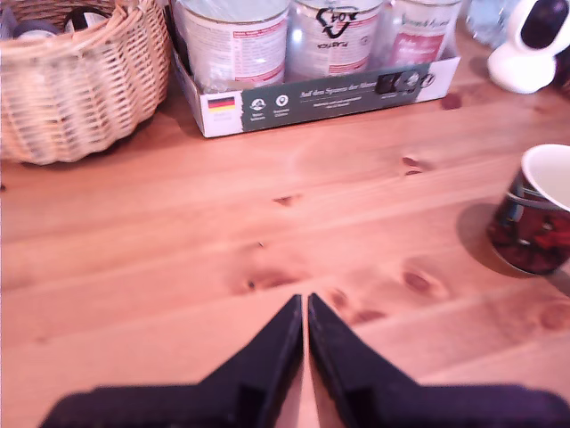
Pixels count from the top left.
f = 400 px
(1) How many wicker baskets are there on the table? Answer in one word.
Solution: One
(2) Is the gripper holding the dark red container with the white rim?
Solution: No, it isn't holding it.
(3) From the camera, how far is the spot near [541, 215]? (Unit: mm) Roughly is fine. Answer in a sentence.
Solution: In this image, the depth of the spot near [541, 215] is roughly 300 mm.
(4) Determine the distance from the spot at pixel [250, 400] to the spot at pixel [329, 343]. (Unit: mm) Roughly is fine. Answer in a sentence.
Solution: The segment joining the spot at pixel [250, 400] and the spot at pixel [329, 343] has a length of 35 mm.
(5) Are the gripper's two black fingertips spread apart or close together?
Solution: The fingertips are close together, with only a narrow gap between them.
